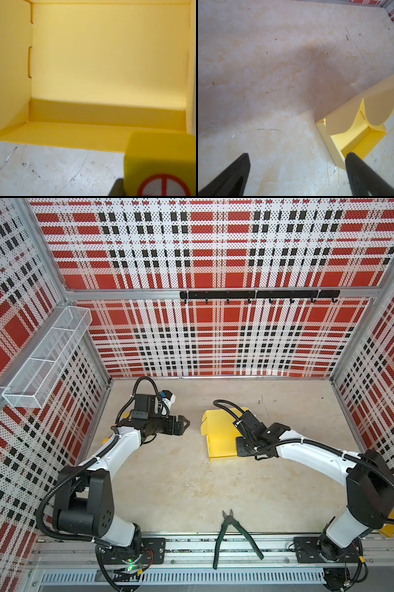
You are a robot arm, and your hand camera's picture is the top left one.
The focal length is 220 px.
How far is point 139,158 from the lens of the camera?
0.09 metres

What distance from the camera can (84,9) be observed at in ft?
0.63

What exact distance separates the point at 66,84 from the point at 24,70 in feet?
0.12

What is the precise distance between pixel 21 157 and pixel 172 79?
0.502 ft

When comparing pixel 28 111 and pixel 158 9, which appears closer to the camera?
pixel 158 9

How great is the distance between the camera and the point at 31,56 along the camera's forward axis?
21.5cm

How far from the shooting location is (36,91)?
21.8cm

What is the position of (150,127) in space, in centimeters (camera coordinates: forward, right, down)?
(18.4, 4.5, 2.4)

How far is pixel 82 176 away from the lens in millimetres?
213

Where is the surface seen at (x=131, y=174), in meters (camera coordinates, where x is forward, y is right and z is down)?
(0.087, 0.014, 0.027)

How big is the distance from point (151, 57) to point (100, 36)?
0.05 m

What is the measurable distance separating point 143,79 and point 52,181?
12.0cm

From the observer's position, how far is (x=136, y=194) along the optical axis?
0.09 metres

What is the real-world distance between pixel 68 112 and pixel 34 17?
0.09 m

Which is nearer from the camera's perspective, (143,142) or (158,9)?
(143,142)

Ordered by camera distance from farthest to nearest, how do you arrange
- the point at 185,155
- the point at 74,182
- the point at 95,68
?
the point at 74,182 → the point at 95,68 → the point at 185,155

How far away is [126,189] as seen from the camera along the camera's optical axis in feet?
0.29

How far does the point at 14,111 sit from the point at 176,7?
15.5 cm

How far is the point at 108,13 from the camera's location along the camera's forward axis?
0.19 metres

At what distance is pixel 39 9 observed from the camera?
208 millimetres

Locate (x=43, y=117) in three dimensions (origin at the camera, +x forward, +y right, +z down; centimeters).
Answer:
(21.8, -4.5, 1.5)

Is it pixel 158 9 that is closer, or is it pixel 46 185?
pixel 158 9

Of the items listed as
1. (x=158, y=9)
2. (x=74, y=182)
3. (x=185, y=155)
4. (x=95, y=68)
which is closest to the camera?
(x=185, y=155)
